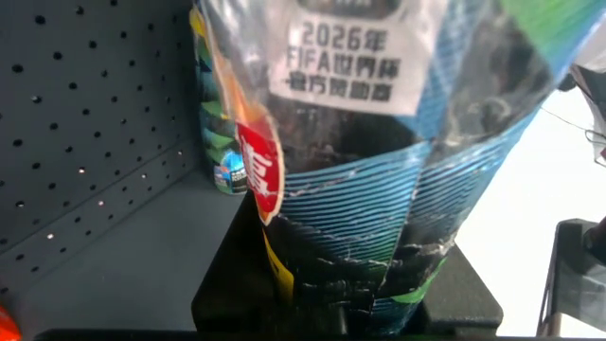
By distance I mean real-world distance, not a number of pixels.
Next, the distance between the spot at pixel x=571, y=320 and the spot at pixel x=573, y=241.
Answer: 0.106 metres
Given the spot at pixel x=573, y=241 and the spot at pixel x=571, y=320, return the one closer to the camera.
Answer: the spot at pixel x=571, y=320
How far off is the spot at pixel x=571, y=281 from whoever took this picture?
Answer: 0.360 metres
what depth is the spot at pixel x=571, y=309 at
Answer: 0.341 metres
From the spot at pixel x=571, y=281, how far is the spot at pixel x=582, y=282?
Answer: 0.012 metres
